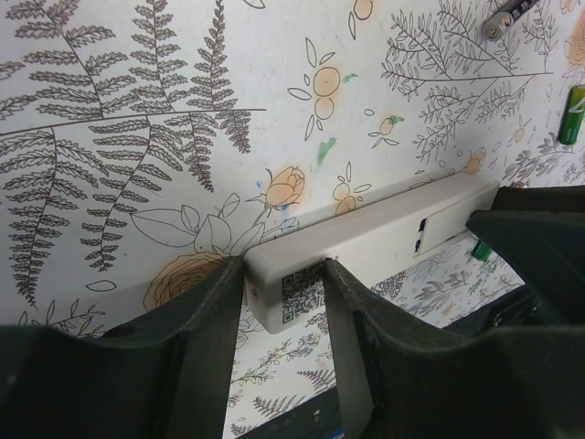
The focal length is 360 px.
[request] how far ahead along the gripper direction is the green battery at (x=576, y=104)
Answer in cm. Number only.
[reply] 14.4
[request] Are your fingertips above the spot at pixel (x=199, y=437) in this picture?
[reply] yes
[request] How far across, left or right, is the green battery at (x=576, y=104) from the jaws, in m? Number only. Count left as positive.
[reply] -0.206
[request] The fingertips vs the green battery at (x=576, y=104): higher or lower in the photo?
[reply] lower
